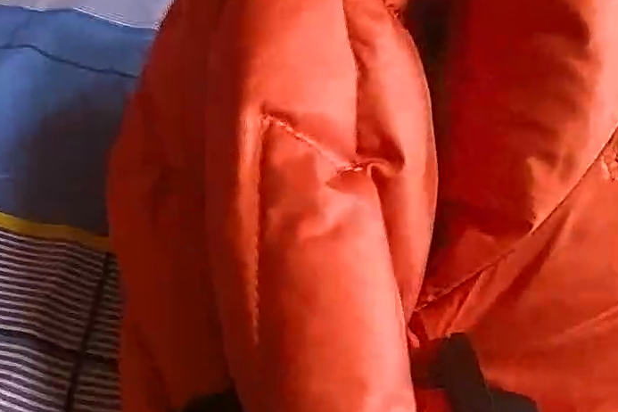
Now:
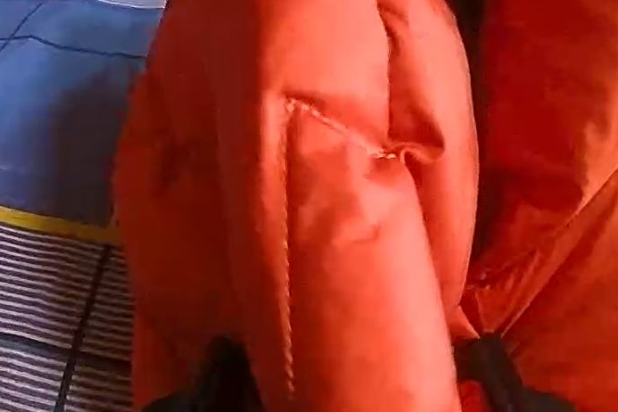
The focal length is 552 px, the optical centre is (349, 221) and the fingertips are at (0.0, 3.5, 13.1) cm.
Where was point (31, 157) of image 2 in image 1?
[28, 166]
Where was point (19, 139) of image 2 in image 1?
[16, 148]
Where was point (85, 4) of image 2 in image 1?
[75, 19]
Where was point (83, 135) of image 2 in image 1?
[76, 144]
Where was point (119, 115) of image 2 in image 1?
[112, 128]
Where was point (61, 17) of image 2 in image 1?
[53, 30]
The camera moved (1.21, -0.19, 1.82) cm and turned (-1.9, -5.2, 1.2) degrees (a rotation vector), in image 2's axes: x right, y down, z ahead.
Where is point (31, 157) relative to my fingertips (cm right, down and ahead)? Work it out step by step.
In image 1: (28, 166)
Lens distortion: noticeable, but triangulation still works here
Corrected for the turn = (28, 166) rotated by (1.9, 5.2, -1.2) degrees = (90, 156)
Parallax in x = 90 − 31 = 59 px
Pixels from centre = 90 − 349 = -259 px
Depth = (focal length × move right − pixels from centre × move ahead) / parallax = (552 × 1.21 − (-259) × 1.82) / 59 = (667.92 − (-471.38)) / 59 = 1139.3 / 59 = 19.3 cm
Right of the camera ≈ -12.7 cm
Down from the camera ≈ -2.6 cm
Offset = (right, down, depth) − fingertips = (-12.7, -2.6, 19.3) − (0.0, 3.5, 13.1) = (-12.7, -6.1, 6.2) cm
Between the fingers? no
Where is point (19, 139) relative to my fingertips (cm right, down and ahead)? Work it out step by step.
In image 1: (16, 148)
Lens distortion: noticeable, but triangulation still works here
Corrected for the turn = (16, 148) rotated by (1.9, 5.2, -1.2) degrees = (78, 139)
Parallax in x = 78 − 19 = 59 px
Pixels from centre = 78 − 349 = -271 px
Depth = (focal length × move right − pixels from centre × move ahead) / parallax = (552 × 1.21 − (-271) × 1.82) / 59 = (667.92 − (-493.22)) / 59 = 1161.14 / 59 = 19.7 cm
Right of the camera ≈ -13.7 cm
Down from the camera ≈ -3.4 cm
Offset = (right, down, depth) − fingertips = (-13.7, -3.4, 19.7) − (0.0, 3.5, 13.1) = (-13.7, -6.9, 6.6) cm
Between the fingers? no
